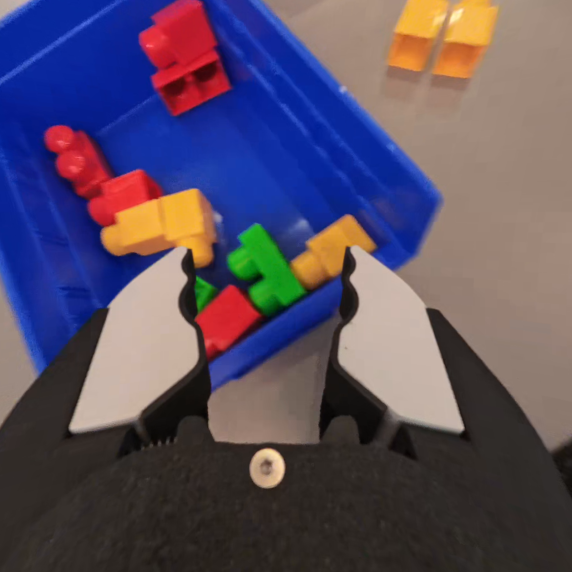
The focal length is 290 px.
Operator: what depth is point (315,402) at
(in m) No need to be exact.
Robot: 0.23 m
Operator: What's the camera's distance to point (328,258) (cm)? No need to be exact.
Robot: 21 cm
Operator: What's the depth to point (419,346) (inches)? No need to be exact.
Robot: 3 in
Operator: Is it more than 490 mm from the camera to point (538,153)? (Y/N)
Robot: N
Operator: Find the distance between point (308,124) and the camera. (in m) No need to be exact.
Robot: 0.19 m
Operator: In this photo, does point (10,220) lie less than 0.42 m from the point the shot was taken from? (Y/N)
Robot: Y
